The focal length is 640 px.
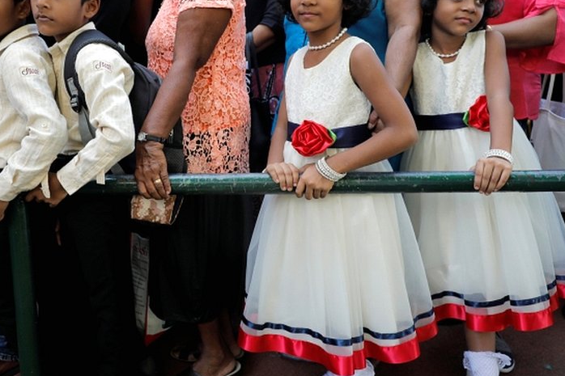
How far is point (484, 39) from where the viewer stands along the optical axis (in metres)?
2.14

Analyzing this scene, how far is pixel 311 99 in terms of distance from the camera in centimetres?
200

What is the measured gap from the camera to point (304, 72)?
6.70 feet

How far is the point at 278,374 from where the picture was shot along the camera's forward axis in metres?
2.51

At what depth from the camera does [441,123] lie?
2169mm

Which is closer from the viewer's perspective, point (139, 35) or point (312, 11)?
point (312, 11)

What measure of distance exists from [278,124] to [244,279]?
2.12 ft

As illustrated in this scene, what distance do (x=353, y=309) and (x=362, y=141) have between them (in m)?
0.52

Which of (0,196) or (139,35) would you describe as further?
(139,35)

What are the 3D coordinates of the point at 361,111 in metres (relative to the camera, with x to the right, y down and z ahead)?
(0.24, -0.24, 1.99)

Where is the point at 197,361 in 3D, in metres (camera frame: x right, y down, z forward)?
(-0.34, 0.70, 2.53)

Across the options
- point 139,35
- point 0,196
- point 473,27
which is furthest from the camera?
point 139,35

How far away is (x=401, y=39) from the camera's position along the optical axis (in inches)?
83.1

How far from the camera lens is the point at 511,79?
247cm

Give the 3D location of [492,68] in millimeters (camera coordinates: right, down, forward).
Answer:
(673, -385, 2098)

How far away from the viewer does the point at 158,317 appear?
7.70ft

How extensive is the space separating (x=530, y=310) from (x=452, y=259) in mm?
279

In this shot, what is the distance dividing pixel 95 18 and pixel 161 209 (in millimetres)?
888

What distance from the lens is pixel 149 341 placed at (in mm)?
2503

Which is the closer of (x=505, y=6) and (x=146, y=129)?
(x=146, y=129)

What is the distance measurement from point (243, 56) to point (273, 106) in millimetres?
484

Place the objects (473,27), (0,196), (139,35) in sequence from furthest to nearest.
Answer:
1. (139,35)
2. (473,27)
3. (0,196)

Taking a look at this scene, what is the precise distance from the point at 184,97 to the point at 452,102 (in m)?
0.88
